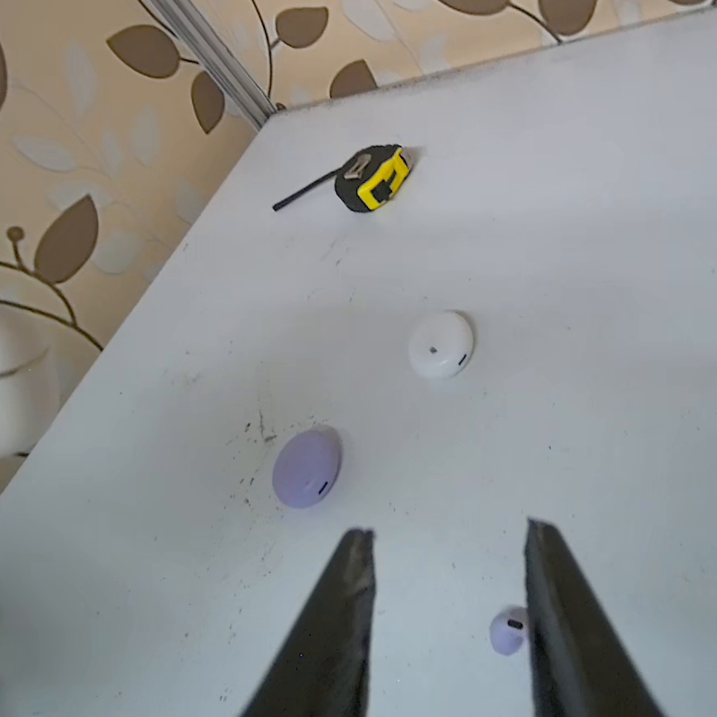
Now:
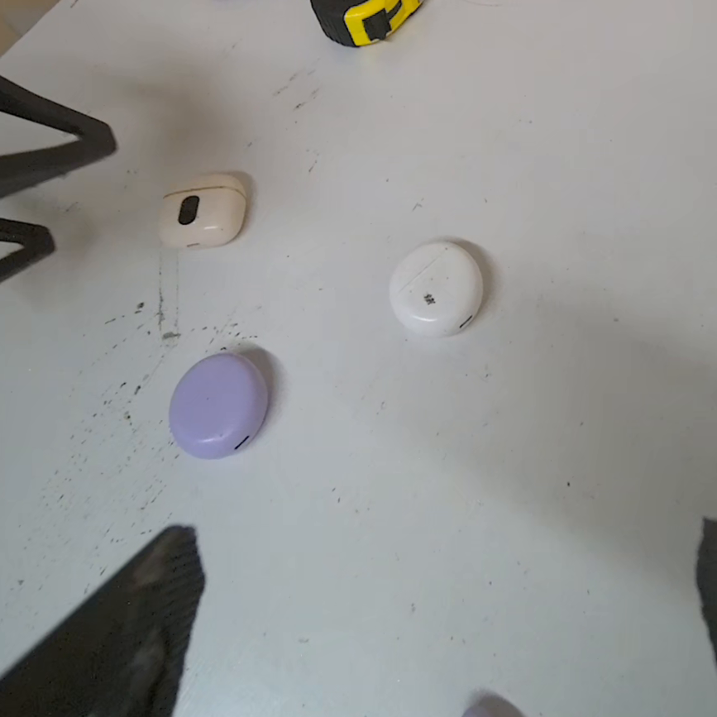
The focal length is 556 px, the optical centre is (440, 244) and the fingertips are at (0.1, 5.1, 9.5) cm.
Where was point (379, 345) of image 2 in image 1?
[408, 395]
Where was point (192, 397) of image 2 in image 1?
[287, 466]
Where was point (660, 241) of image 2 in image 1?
[588, 265]
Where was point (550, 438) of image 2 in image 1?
[530, 418]
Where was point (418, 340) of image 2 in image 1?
[433, 382]
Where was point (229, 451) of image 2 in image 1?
[317, 496]
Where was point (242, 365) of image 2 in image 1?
[319, 436]
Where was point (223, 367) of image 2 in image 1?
[306, 440]
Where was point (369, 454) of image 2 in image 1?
[411, 470]
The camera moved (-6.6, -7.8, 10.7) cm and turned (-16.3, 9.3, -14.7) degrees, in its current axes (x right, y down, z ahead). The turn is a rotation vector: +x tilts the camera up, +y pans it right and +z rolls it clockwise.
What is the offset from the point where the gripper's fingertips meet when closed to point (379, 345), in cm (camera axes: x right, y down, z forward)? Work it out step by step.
Same point in image 1: (408, 395)
Lens distortion: small
Without the rotation = (408, 395) rotated by (16.3, -9.3, 14.7) degrees = (301, 212)
Parallax in y = 212 - 345 = -133 px
Pixels from centre = 212 - 244 = -32 px
Depth = (focal length × move down - pixels from centre × move ahead) / parallax = (556 × (-7.8) - (-32) × 10.7) / (-133) = (-4336.8 - (-342.4)) / (-133) = -3994.4 / (-133) = 30.0 cm
Right of the camera ≈ -3.3 cm
Down from the camera ≈ 5.1 cm
Offset = (right, down, depth) - fingertips = (-3.3, 5.1, 30.0) - (0.1, 5.1, 9.5) = (-3.4, 0.0, 20.5) cm
Would closing now pinch that exact spot? no
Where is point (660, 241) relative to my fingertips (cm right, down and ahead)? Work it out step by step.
Same point in image 1: (588, 265)
Lens distortion: small
Without the rotation = (588, 265) rotated by (16.3, -9.3, 14.7) degrees = (507, 133)
Parallax in x = 507 - 660 = -153 px
Pixels from centre = 507 - 440 = 67 px
Depth = (focal length × move right - pixels from centre × move ahead) / parallax = (556 × (-6.6) - 67 × 10.7) / (-153) = (-3669.6 - 716.9) / (-153) = -4386.5 / (-153) = 28.7 cm
Right of the camera = (x - centre x) × depth / focal length = (660 - 440) × 28.7 / 556 = 11.4 cm
Down from the camera = (y - centre y) × depth / focal length = (241 - 244) × 28.7 / 556 = -0.2 cm
Offset = (right, down, depth) - fingertips = (11.4, -0.2, 28.7) - (0.1, 5.1, 9.5) = (11.3, -5.3, 19.2) cm
Would closing now pinch that exact spot? no
